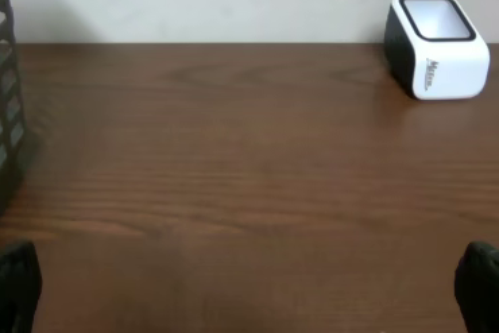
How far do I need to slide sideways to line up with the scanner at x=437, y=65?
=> Right by 0.209 meters.
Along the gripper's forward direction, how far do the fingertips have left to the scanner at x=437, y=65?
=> 0.379 meters.
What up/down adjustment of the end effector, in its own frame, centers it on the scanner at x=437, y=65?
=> Down by 0.093 meters.
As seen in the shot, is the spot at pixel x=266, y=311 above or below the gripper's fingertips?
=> Below.
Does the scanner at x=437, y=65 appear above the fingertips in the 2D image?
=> Yes.
